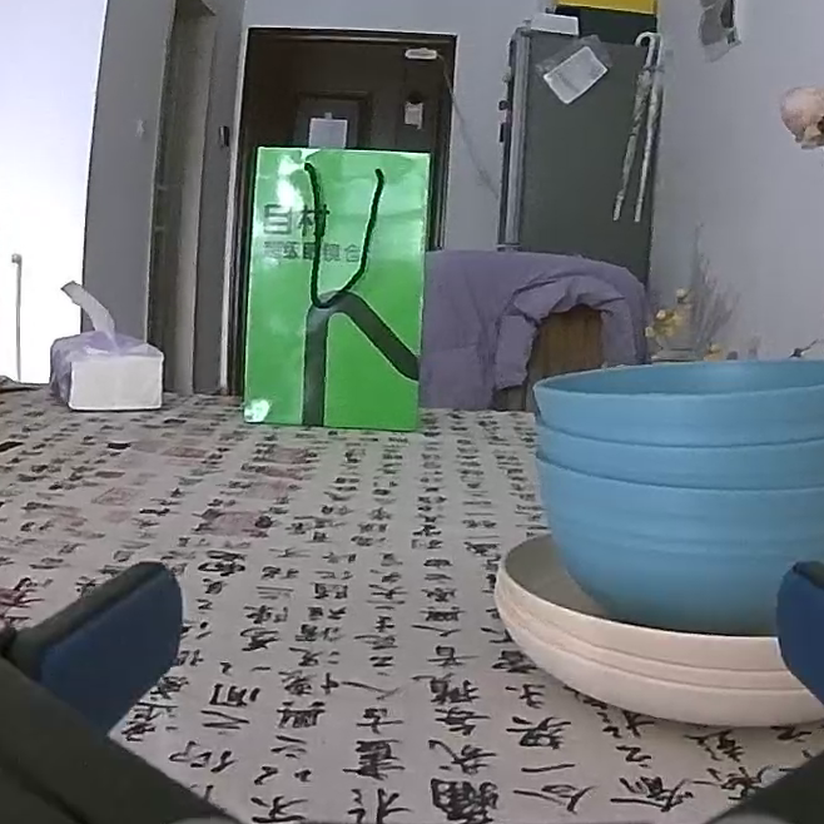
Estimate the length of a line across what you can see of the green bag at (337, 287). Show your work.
Real span ≈ 18.0 cm
Opposite edges: (248, 283), (422, 291)
Apparent span = √((422 - 248)² + (291 - 283)²) = 174 px
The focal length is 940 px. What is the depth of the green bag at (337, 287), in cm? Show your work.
Distance = focal length × real span / apparent span = 940 × 18.0 / 174 = 97.2 cm
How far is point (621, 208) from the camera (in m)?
3.71
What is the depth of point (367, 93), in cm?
546.7
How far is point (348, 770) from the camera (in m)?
0.31
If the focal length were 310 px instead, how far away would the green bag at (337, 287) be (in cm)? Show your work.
Distance = focal length × real span / apparent span = 310 × 18.0 / 174 = 32.1 cm
